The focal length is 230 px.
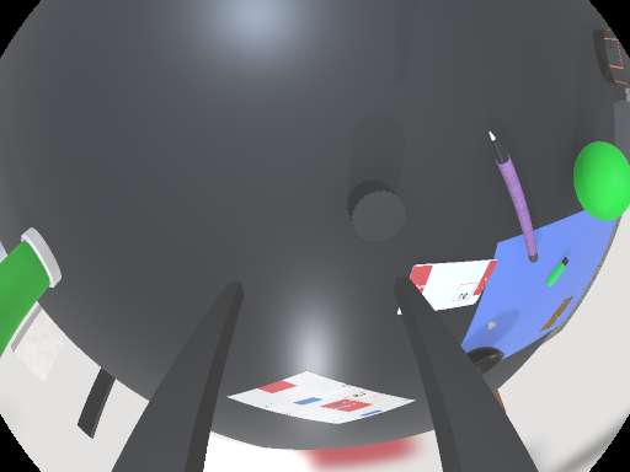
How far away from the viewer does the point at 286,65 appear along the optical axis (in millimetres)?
84

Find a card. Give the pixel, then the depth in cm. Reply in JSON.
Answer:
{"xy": [452, 282], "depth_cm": 15.5}

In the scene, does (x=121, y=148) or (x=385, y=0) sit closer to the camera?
(x=385, y=0)

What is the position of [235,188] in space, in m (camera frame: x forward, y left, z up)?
(0.116, 0.043, 0.026)

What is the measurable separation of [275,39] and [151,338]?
0.318 metres

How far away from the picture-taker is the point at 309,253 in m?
0.139

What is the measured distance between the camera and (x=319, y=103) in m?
0.094

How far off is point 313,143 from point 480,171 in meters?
0.103

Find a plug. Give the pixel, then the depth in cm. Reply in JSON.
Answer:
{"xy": [556, 272], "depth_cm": 15.4}

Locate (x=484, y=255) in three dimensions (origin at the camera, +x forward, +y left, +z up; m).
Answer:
(0.143, -0.134, -0.015)

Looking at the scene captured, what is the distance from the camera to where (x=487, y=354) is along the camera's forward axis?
0.643 ft

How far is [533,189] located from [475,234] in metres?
0.066

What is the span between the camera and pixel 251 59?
3.19 inches

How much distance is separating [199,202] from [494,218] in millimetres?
197

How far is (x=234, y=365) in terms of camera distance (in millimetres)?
227

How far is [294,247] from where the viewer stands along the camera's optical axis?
137 mm

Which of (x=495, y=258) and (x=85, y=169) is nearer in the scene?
(x=85, y=169)

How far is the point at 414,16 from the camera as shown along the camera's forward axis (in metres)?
0.066

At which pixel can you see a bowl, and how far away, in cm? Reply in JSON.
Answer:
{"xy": [484, 354], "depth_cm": 19.9}

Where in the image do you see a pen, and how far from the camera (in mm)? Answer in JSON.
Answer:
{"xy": [517, 197], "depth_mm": 107}
